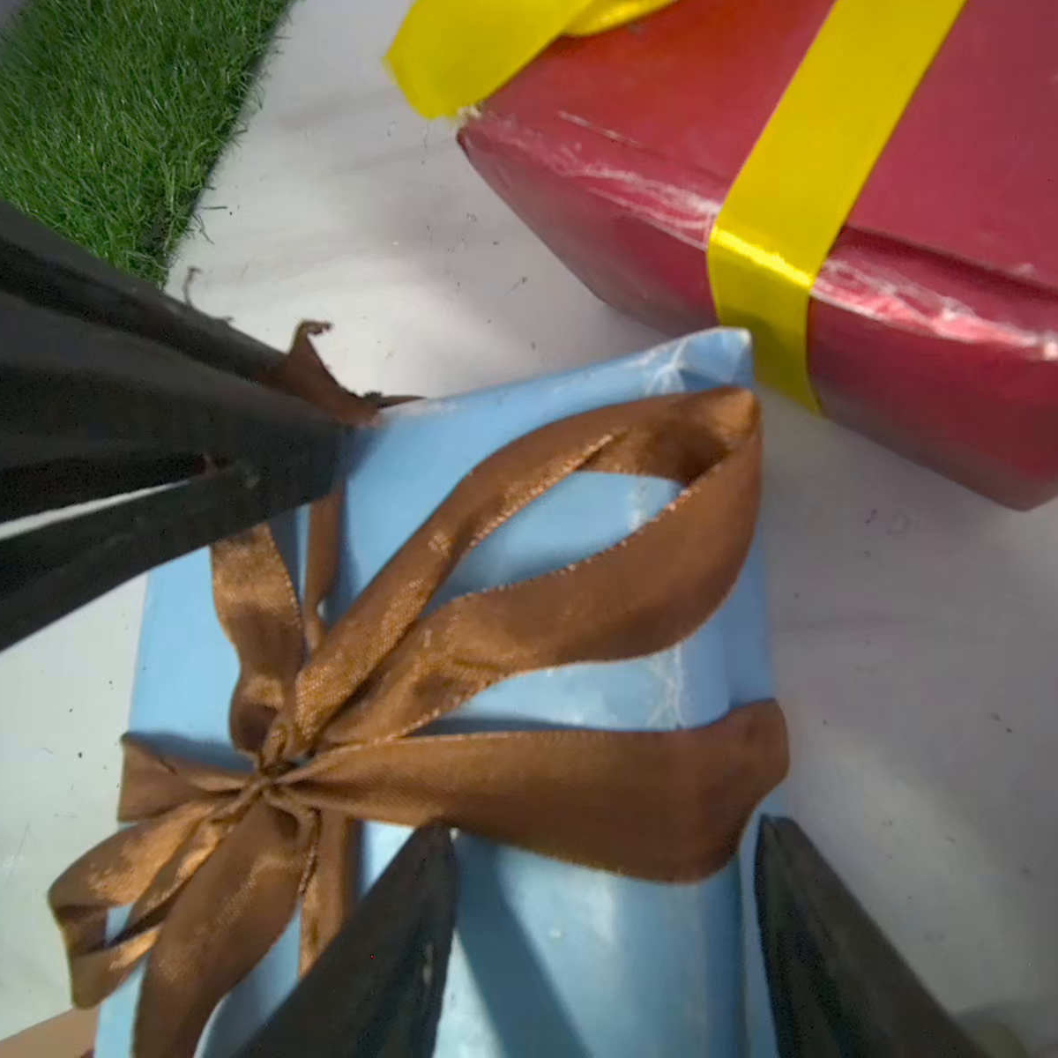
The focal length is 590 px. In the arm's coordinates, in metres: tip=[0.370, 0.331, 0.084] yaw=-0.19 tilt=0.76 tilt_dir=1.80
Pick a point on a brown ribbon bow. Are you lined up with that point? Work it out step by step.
Brown ribbon bow: at (498, 587)
Going straight down, the gripper lands at: (603, 854)
Gap right in the picture ≈ -0.012 m
Gap up in the picture ≈ 0.040 m
Picture right, in the arm's axes = (cos(yaw), sin(yaw)) = (cos(-0.19), sin(-0.19)) = (0.982, -0.189)
Picture up, in the arm's axes = (-sin(yaw), cos(yaw)) = (0.189, 0.982)
Move = gap right × picture right + gap up × picture up = -0.012 × (0.982, -0.189) + 0.040 × (0.189, 0.982) = (-0.004, 0.042) m
New position = tip + move = (0.370, 0.331) + (-0.004, 0.042) = (0.366, 0.373) m
Distance to move = √((-0.004)² + 0.042²) = 0.042 m
Lined up (within 0.02 m)? 0.042 ≥ 0.02, so no
